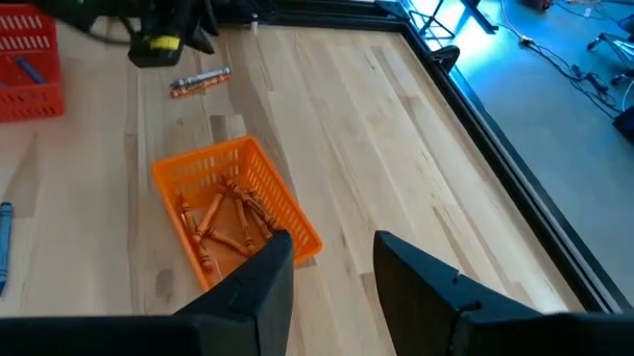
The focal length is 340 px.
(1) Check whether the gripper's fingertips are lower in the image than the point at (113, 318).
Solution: No
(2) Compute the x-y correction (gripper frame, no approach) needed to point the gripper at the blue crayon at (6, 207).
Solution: Left: 0.300 m; down: 0.076 m
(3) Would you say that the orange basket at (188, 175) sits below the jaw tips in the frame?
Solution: No
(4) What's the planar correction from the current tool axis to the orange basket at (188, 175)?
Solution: Left: 0.137 m; down: 0.058 m
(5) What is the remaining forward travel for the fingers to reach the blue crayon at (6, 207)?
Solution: 0.197 m
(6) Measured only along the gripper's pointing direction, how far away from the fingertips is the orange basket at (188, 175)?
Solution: 0.244 m
